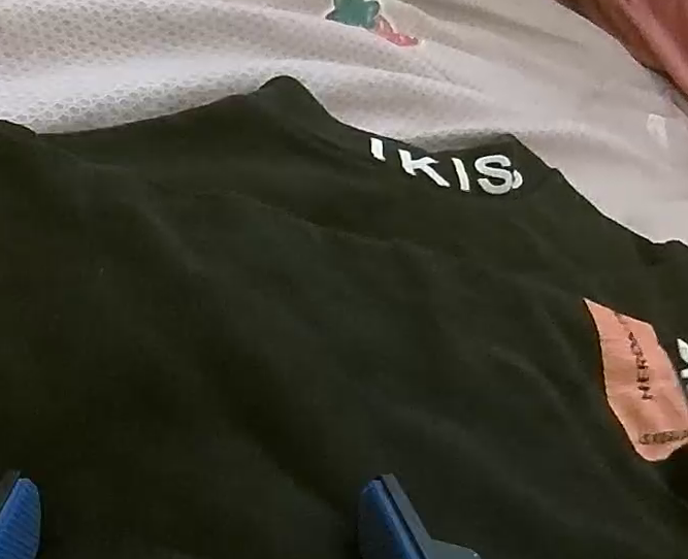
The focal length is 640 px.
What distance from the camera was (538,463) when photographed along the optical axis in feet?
0.53

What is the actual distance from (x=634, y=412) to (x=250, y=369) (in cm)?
14.7

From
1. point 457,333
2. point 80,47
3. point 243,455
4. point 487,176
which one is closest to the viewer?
point 243,455

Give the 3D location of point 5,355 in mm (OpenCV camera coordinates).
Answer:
(-68, 15, 115)

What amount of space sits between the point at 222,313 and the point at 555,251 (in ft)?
0.58

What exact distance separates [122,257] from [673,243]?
32.3 centimetres

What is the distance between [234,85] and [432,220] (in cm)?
9.8

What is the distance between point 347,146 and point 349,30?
126 mm

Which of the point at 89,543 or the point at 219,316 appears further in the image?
the point at 219,316

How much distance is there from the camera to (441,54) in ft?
1.24

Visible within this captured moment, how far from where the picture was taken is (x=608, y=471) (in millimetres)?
174

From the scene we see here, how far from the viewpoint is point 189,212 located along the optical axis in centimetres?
16.9

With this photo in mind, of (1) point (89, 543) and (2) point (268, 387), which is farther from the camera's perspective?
(2) point (268, 387)

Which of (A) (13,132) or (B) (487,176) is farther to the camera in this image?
(B) (487,176)

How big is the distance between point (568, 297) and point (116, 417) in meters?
0.18

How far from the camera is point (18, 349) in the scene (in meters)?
0.12

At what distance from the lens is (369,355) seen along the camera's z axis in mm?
163

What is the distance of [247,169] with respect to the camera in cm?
20.9

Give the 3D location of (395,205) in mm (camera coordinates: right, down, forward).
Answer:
(19, -27, 233)

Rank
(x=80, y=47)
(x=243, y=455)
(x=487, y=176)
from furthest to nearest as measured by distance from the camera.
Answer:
(x=487, y=176) → (x=80, y=47) → (x=243, y=455)

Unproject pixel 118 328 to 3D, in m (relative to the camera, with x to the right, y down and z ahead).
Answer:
(-0.047, 0.010, 0.126)

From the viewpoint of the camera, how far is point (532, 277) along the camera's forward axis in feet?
0.79

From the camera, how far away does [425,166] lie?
0.870 ft
